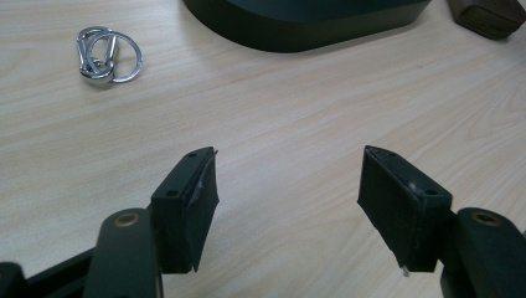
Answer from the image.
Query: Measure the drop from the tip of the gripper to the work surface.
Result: 47 mm
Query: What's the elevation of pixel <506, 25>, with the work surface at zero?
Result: 20 mm
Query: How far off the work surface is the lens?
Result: 142 mm
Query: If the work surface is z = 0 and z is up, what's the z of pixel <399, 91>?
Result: 0 mm
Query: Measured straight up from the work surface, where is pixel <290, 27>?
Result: 24 mm
